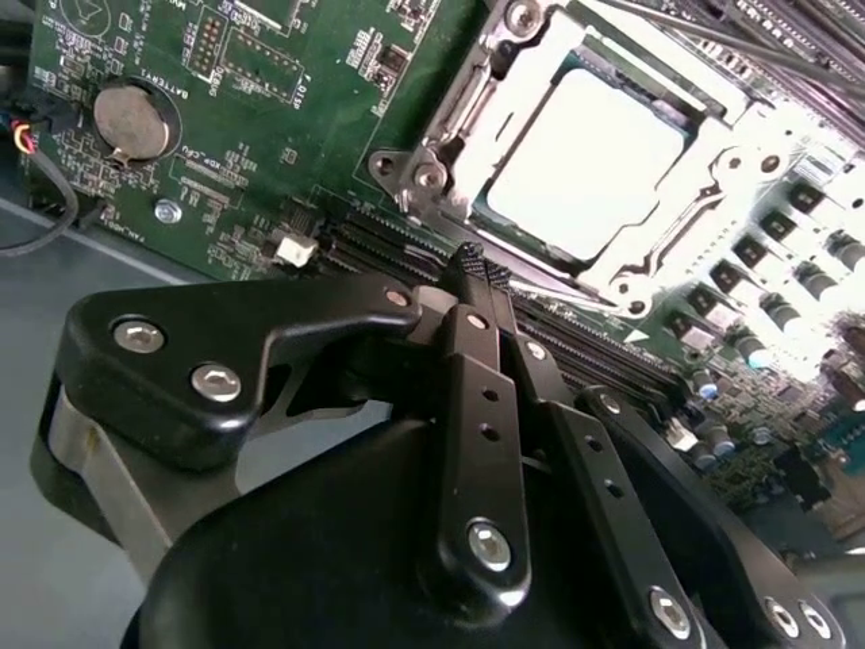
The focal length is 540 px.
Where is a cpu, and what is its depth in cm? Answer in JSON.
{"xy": [584, 158], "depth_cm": 14.3}
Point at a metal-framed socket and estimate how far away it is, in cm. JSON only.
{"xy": [446, 127], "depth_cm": 14.2}
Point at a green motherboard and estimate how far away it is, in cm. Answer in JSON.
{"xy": [229, 80], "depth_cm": 14.4}
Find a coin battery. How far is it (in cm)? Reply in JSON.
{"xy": [134, 119], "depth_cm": 14.4}
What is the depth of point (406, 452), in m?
0.082
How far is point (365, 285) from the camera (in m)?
0.111
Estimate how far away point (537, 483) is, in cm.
8.7
